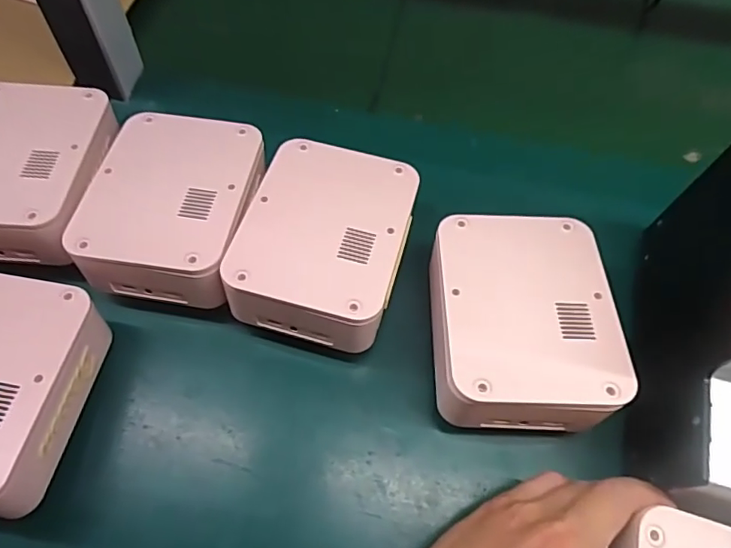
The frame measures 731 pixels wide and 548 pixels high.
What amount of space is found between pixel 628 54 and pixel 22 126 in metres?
0.51

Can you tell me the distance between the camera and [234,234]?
1.063 feet

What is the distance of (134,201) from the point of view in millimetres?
331

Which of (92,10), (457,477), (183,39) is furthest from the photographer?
(183,39)

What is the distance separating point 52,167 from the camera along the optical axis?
1.114 ft

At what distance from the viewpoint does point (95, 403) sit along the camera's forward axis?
333 mm

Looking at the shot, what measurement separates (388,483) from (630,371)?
0.491 feet

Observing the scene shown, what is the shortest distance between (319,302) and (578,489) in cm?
16.5

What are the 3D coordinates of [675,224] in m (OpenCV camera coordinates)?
(0.197, -0.031, 0.353)

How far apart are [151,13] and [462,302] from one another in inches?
16.16

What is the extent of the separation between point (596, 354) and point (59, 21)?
0.42m

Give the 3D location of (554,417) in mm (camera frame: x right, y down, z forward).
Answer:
(108, 82, 307)

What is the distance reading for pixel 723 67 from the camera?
504 mm

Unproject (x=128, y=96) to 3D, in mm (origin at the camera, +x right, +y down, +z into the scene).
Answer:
(-193, -143, 435)

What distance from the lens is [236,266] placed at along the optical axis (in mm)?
310

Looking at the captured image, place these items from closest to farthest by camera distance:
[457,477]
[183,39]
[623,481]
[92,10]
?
[623,481], [457,477], [92,10], [183,39]

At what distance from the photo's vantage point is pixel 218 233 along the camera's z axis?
32.3cm

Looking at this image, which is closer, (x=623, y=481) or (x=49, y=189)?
(x=623, y=481)

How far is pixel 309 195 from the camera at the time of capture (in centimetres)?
34.3

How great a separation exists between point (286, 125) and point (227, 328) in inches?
6.61

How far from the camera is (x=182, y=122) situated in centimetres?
37.2

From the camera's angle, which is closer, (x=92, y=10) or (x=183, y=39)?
(x=92, y=10)

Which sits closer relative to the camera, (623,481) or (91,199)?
(623,481)
